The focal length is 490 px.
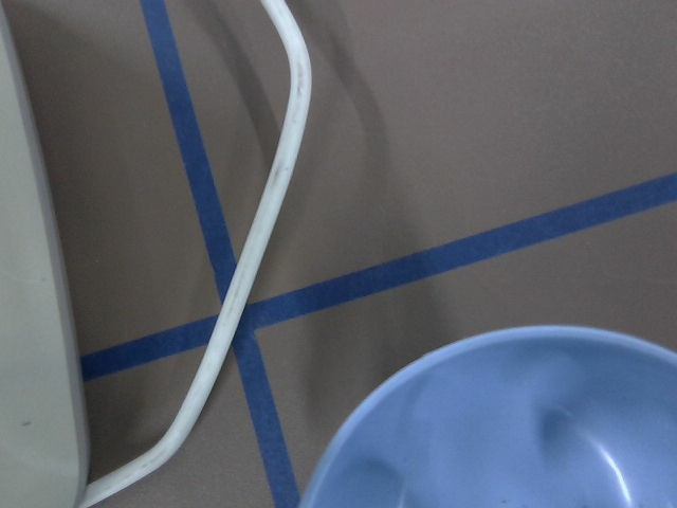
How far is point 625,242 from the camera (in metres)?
0.179

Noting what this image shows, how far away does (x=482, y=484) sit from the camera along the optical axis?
17.3 cm

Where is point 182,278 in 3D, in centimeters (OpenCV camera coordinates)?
(-6.2, 0.9, 19.4)

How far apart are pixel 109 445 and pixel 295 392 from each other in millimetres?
76

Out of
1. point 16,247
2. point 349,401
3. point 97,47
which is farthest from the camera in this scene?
point 97,47

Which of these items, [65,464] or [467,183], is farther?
[467,183]

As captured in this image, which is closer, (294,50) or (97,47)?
(294,50)

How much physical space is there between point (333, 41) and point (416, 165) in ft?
0.200

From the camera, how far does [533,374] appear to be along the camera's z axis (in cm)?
16.8

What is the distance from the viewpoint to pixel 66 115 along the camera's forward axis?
0.676ft

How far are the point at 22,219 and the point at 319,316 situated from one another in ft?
0.354

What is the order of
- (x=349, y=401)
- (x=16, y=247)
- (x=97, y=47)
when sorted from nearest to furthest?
(x=16, y=247), (x=349, y=401), (x=97, y=47)

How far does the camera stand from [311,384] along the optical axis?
0.609ft

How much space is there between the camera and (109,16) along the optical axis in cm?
20.9

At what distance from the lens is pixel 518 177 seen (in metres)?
0.186

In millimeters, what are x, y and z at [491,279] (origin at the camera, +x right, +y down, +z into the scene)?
(57, 9, 183)

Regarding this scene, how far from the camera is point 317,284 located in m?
0.189

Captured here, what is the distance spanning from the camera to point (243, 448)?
186mm

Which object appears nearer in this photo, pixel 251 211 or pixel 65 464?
pixel 65 464

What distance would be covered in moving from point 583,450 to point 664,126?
0.400 ft

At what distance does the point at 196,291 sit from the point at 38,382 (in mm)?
61

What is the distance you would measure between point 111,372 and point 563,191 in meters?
0.187

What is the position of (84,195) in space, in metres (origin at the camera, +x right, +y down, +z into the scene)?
(-0.105, -0.025, 0.202)
